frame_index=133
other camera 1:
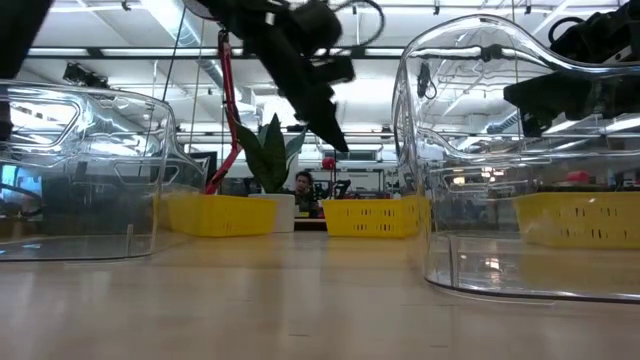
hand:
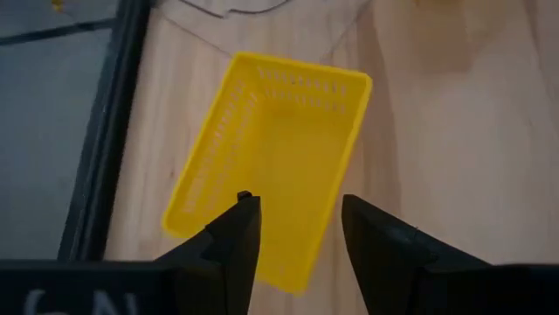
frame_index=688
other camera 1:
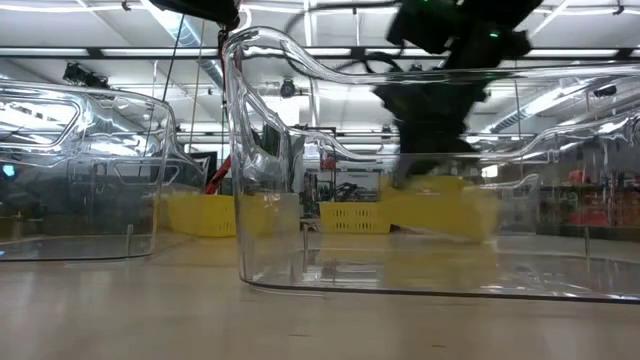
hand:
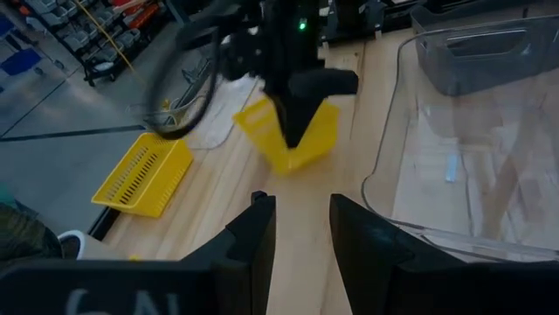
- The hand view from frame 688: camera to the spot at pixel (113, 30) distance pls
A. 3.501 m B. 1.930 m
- A
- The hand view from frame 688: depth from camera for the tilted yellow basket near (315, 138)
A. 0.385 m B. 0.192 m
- A
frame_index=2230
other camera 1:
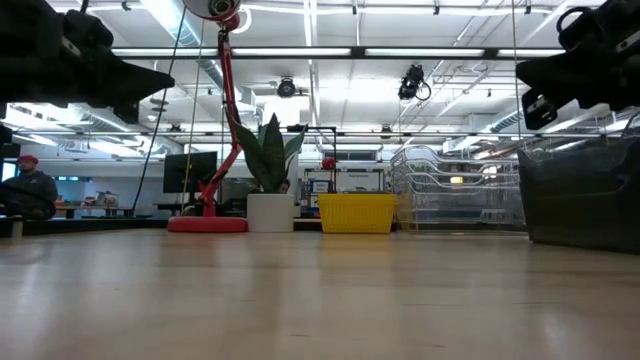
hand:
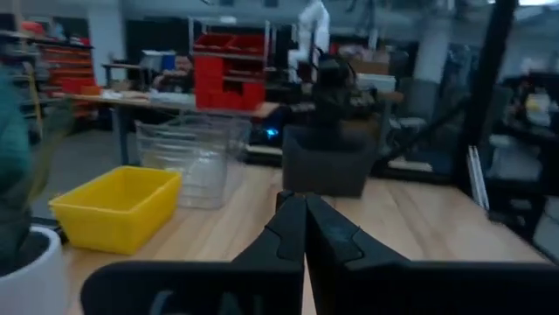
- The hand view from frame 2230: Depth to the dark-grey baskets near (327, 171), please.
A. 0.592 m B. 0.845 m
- A
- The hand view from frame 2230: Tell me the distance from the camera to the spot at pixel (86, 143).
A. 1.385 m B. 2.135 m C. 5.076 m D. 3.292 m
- D
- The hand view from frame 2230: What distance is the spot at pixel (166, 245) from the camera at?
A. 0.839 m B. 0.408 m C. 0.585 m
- B
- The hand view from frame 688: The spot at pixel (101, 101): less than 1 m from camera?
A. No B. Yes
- A
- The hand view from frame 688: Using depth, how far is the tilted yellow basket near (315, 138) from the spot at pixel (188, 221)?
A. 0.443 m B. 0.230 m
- B
